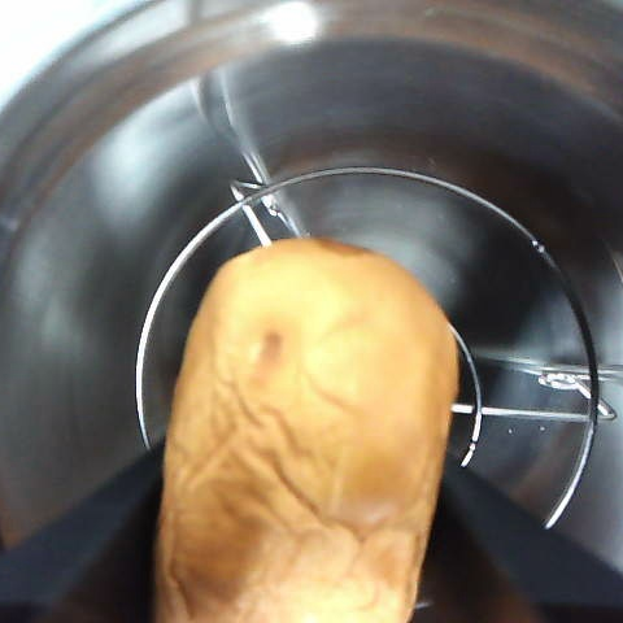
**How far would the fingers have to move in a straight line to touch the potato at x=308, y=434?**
The gap between the jaw tips and the potato at x=308, y=434 is about 0.045 meters.

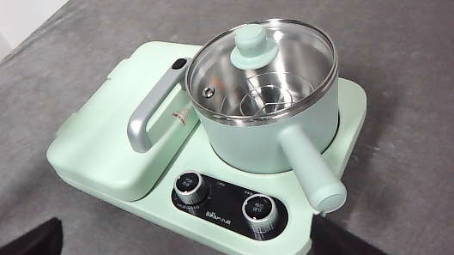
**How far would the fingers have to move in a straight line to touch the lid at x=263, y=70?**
The gap between the jaw tips and the lid at x=263, y=70 is about 0.317 meters.

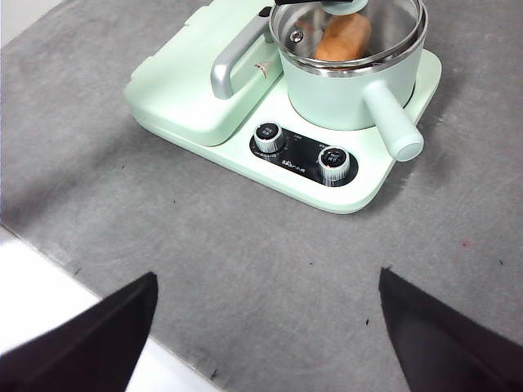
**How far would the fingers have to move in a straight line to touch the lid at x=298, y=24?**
The gap between the jaw tips and the lid at x=298, y=24 is about 0.354 meters.

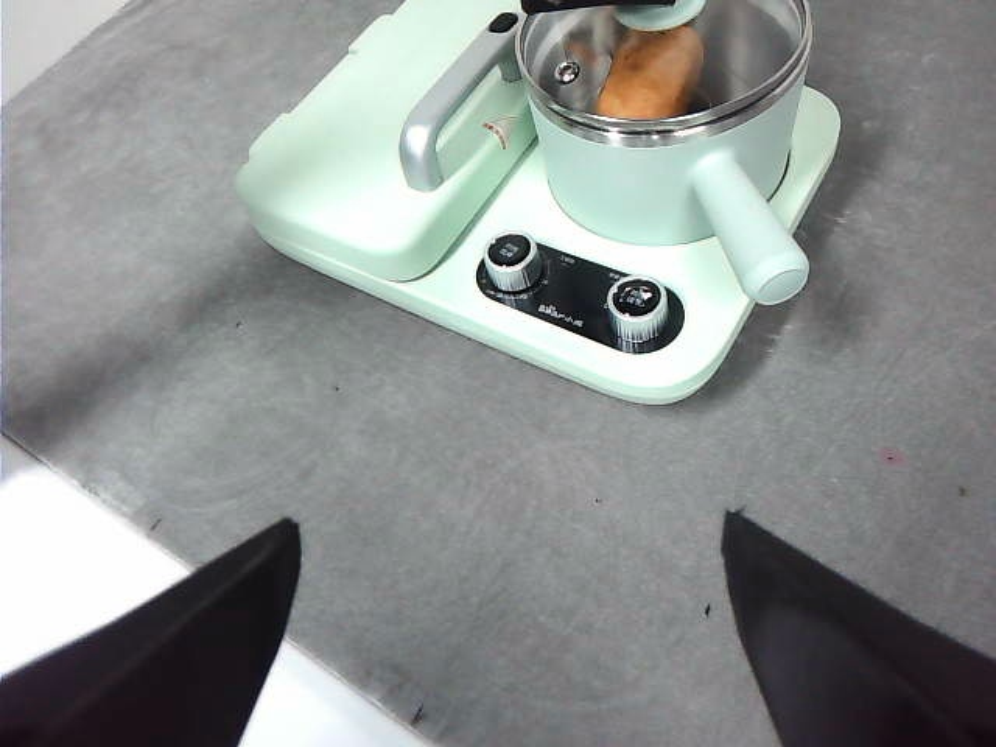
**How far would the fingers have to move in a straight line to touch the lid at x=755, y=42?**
The gap between the jaw tips and the lid at x=755, y=42 is about 0.382 meters.

